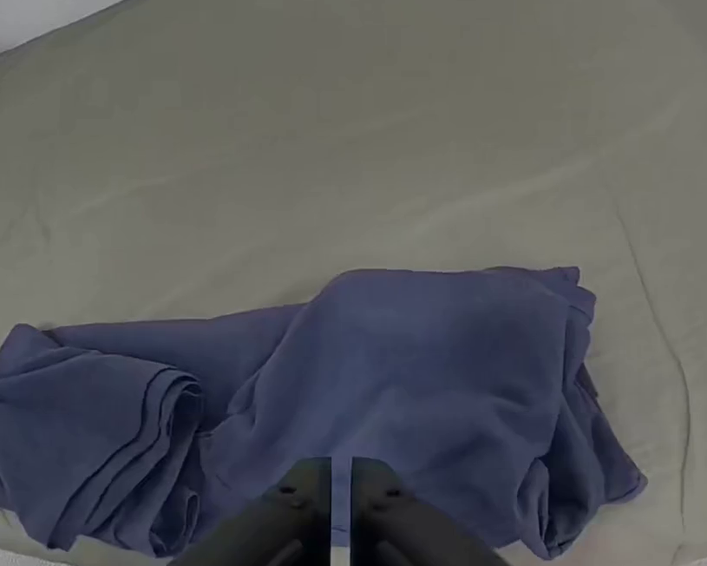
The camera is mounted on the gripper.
Input: the depth at the point at (x=688, y=546)?
A. 9.7 cm B. 20.5 cm
Output: B. 20.5 cm
Input: Give the depth of the bed at (x=415, y=88) relative to the camera.
A. 93.7 cm B. 44.9 cm C. 195.3 cm D. 407.3 cm
Output: B. 44.9 cm
Input: Which of these is closer to the viewer: the point at (x=443, y=73) or the point at (x=627, y=247)?
A. the point at (x=627, y=247) B. the point at (x=443, y=73)
Output: A. the point at (x=627, y=247)
Input: Estimate depth: the point at (x=688, y=551).
A. 91.7 cm B. 20.4 cm C. 43.3 cm
Output: B. 20.4 cm
Input: How far from the camera would you say the point at (x=94, y=60) is?
A. 74.4 cm B. 38.8 cm C. 10.6 cm D. 20.3 cm
Output: A. 74.4 cm
